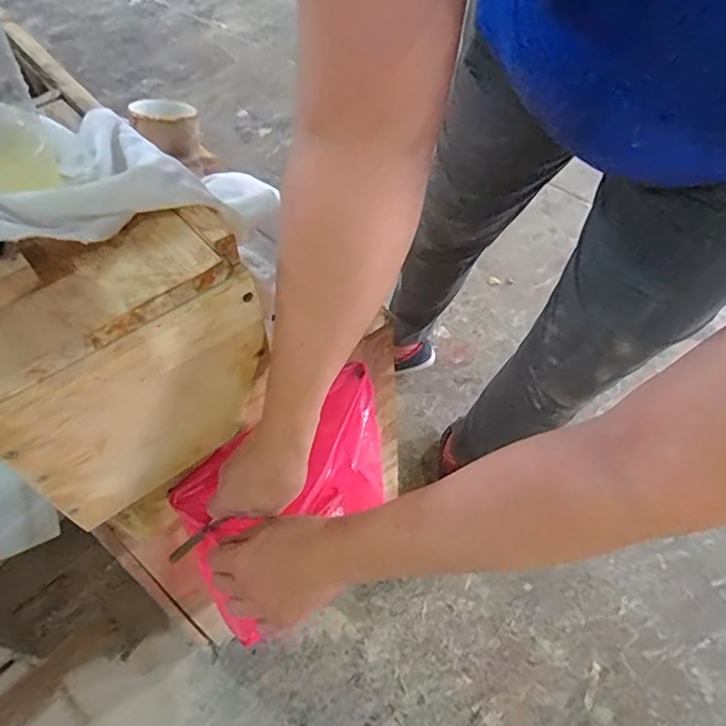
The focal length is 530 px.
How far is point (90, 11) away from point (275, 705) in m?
2.669

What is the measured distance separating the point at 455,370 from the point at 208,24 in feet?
6.437

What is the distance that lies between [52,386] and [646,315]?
0.518m

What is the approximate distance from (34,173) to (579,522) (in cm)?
40.3

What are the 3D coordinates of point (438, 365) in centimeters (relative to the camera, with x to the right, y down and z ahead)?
(16.9, 0.9, 121.7)

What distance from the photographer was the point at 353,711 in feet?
2.609

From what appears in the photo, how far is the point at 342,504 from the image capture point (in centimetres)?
56.5

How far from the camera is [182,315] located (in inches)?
12.74

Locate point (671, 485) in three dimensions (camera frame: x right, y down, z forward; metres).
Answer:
(0.141, 0.057, 0.250)

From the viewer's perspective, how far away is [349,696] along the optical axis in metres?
0.808

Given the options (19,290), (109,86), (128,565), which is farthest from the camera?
(109,86)

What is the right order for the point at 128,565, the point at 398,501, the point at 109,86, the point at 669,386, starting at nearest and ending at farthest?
the point at 669,386 < the point at 398,501 < the point at 128,565 < the point at 109,86

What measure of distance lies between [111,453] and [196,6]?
2.581 metres

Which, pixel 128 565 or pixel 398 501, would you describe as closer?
pixel 398 501

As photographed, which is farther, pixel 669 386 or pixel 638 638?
pixel 638 638

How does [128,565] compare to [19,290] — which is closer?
[19,290]

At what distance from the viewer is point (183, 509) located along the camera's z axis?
443 mm

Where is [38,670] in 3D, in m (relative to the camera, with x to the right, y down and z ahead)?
(-0.532, 0.505, 0.799)

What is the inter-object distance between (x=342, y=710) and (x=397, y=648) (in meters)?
0.128

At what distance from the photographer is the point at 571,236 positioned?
56.78 inches

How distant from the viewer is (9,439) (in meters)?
0.289

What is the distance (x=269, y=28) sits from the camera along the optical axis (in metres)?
2.218

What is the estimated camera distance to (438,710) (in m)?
0.807
